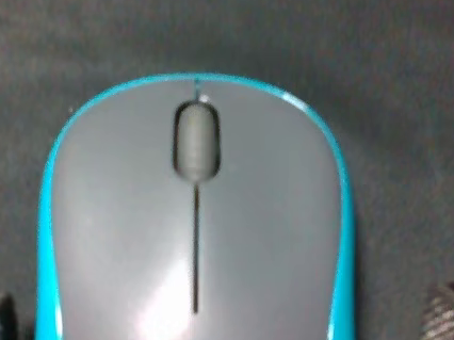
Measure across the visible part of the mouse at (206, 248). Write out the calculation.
True span ≈ 5.4 cm
Edge pixels: (37, 248), (354, 248)
Span in the image = 354 − 37 = 317 px
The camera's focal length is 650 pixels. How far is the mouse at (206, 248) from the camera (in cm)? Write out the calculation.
Depth = focal length × true span / span in the image = 650 × 5.4 / 317 = 11.1 cm
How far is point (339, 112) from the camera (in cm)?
14.5
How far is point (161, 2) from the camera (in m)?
0.15
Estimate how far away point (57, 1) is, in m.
0.15
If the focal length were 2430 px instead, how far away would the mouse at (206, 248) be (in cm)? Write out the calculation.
Depth = focal length × true span / span in the image = 2430 × 5.4 / 317 = 41.4 cm
